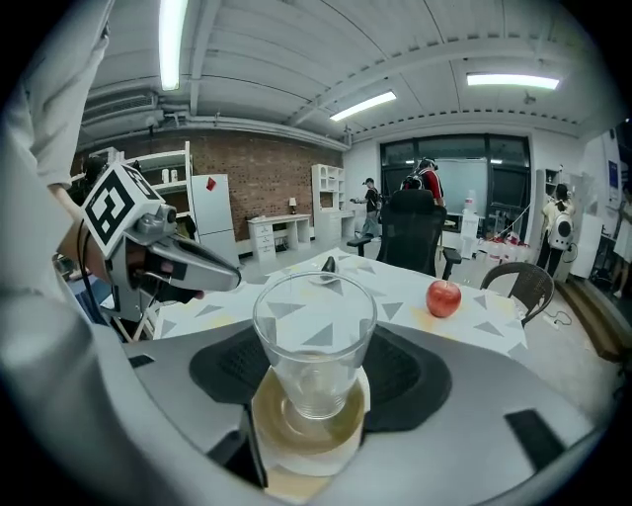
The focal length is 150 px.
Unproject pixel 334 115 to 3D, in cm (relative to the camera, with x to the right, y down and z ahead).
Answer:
(27.4, -226.4, 206.2)

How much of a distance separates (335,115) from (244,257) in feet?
10.37

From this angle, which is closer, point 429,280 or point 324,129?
point 429,280

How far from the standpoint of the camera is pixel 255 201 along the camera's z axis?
2.88 metres

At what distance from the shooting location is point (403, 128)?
8.572ft

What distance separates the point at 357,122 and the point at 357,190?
1.75 m

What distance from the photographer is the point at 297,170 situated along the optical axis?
3323 millimetres

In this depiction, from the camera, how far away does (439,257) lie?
2.27 m

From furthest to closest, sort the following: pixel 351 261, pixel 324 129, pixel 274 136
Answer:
pixel 324 129 → pixel 274 136 → pixel 351 261

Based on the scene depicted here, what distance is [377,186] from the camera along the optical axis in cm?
358.1

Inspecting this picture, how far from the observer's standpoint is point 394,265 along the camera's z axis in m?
1.12

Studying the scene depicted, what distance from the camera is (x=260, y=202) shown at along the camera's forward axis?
295.7 cm

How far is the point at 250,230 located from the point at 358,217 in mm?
2671

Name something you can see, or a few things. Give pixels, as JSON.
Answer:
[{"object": "tan saucer", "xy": [295, 435]}, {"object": "clear glass", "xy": [314, 340]}]

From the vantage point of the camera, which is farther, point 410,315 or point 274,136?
point 274,136

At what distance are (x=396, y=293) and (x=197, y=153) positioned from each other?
3356 millimetres

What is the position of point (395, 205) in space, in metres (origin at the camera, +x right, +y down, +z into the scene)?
(0.609, -0.336, 1.083)

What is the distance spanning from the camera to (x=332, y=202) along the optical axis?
13.137 feet
